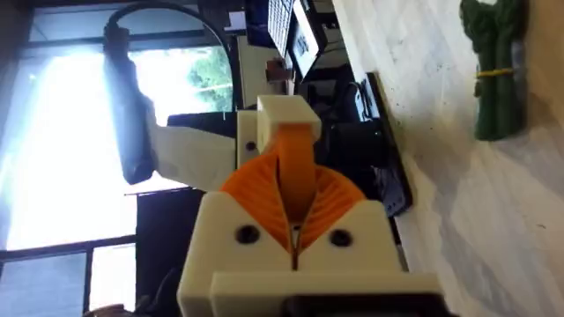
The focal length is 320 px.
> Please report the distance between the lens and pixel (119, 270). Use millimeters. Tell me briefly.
Looking through the camera, pixel (119, 270) is about 2161 mm away.
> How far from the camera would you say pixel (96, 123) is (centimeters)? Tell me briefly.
The distance from the camera to pixel (96, 123) is 266.5 cm.
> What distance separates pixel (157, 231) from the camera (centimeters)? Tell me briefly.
In this image, the depth of pixel (157, 231) is roughly 193.0 cm.
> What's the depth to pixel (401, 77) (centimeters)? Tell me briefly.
Measured from the camera, pixel (401, 77) is 39.1 cm away.
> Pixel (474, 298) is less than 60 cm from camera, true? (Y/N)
Y
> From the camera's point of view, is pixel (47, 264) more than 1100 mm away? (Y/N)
Y
